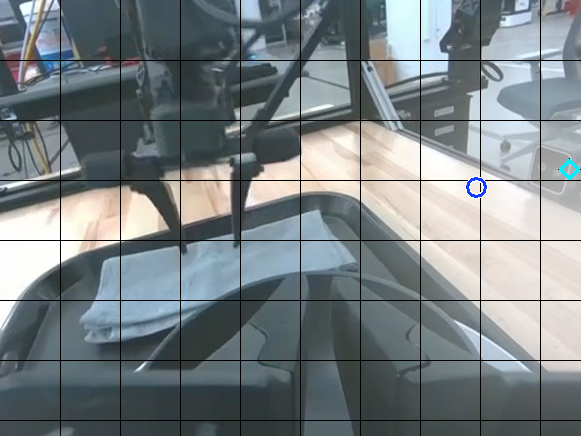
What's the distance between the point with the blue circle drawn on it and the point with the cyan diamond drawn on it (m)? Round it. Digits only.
0.10

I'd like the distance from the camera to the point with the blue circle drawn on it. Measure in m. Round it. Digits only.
0.46

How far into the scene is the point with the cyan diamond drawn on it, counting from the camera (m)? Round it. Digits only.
0.38

